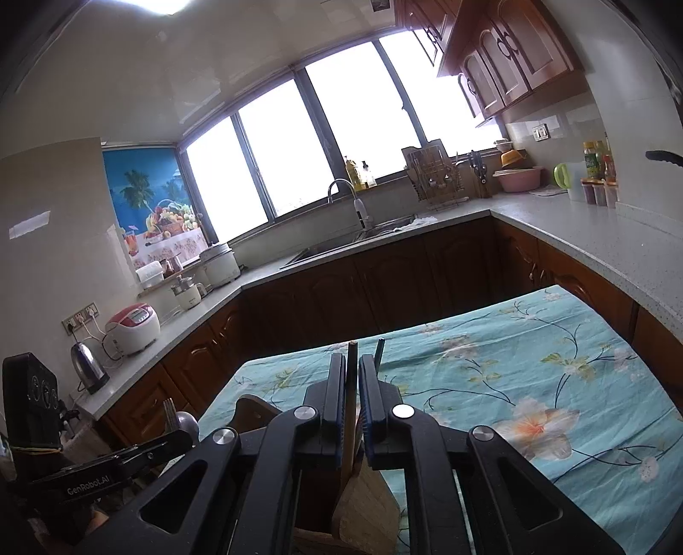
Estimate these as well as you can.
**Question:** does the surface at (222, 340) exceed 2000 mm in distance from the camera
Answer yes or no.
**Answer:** No

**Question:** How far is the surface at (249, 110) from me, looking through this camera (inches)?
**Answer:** 67.2 in

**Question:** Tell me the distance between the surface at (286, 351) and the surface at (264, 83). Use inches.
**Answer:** 82.1 in

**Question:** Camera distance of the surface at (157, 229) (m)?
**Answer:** 1.616 m

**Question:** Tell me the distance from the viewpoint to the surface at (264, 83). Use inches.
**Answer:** 61.0 in

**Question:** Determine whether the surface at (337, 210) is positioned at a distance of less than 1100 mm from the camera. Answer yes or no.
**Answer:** No

